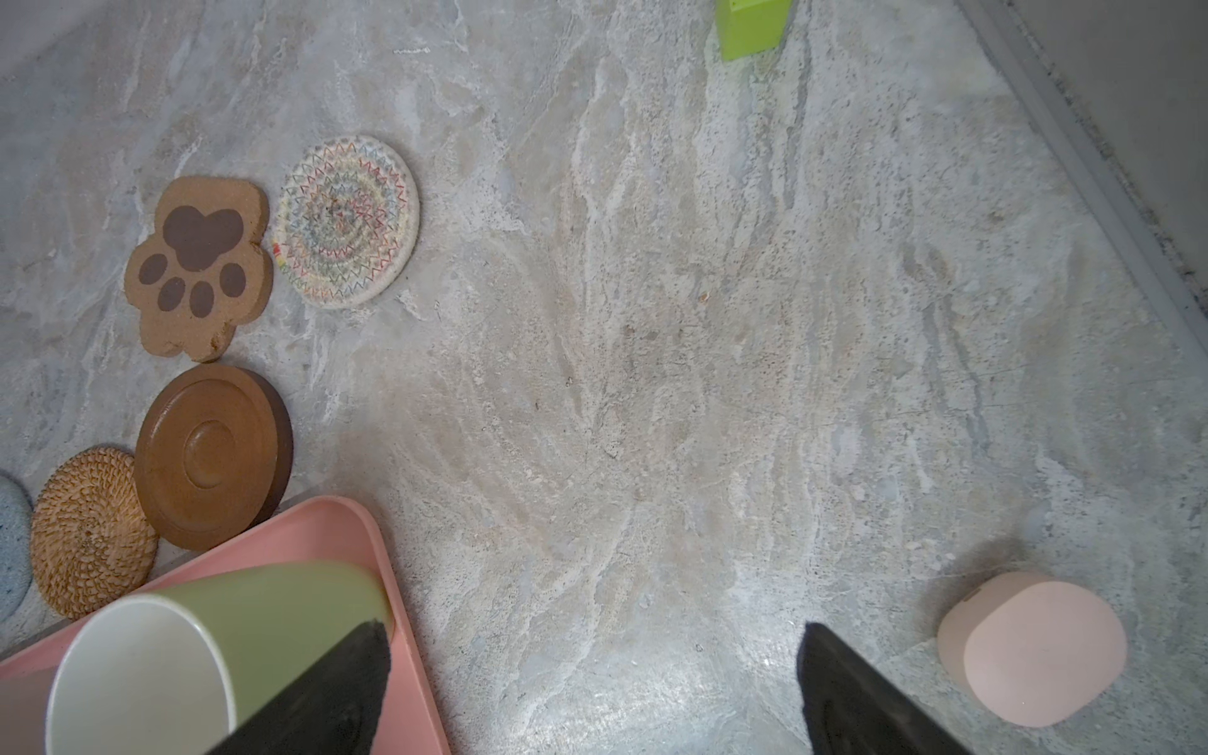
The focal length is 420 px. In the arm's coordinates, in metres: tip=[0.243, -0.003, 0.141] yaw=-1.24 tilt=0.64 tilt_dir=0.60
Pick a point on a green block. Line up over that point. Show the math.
Green block: at (749, 27)
Going straight down, the gripper lands at: (638, 542)
Offset right in the image ≈ 0.064 m
Offset up in the image ≈ 0.252 m
Image right, in the arm's axes = (cos(yaw), sin(yaw)) = (cos(-1.24), sin(-1.24)) = (0.325, -0.946)
Image up, in the arm's axes = (-sin(yaw), cos(yaw)) = (0.946, 0.325)
Move = offset right × image right + offset up × image up = 0.064 × (0.325, -0.946) + 0.252 × (0.946, 0.325) = (0.259, 0.021) m
New position = tip + move = (0.243, -0.003) + (0.259, 0.021) = (0.502, 0.018) m
Distance to move = √(0.259² + 0.021²) = 0.260 m
Already lined up (within 0.02 m)? 0.260 ≥ 0.02, so no
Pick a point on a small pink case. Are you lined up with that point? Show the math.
Small pink case: at (1033, 647)
Going straight down, the gripper lands at: (638, 542)
Offset right in the image ≈ 0.159 m
Offset up in the image ≈ -0.028 m
Image right, in the arm's axes = (cos(yaw), sin(yaw)) = (cos(-1.24), sin(-1.24)) = (0.325, -0.946)
Image up, in the arm's axes = (-sin(yaw), cos(yaw)) = (0.946, 0.325)
Move = offset right × image right + offset up × image up = 0.159 × (0.325, -0.946) + (-0.028) × (0.946, 0.325) = (0.025, -0.160) m
New position = tip + move = (0.243, -0.003) + (0.025, -0.160) = (0.268, -0.163) m
Distance to move = √(0.025² + (-0.160)²) = 0.162 m
Lined up (within 0.02 m)? 0.162 ≥ 0.02, so no
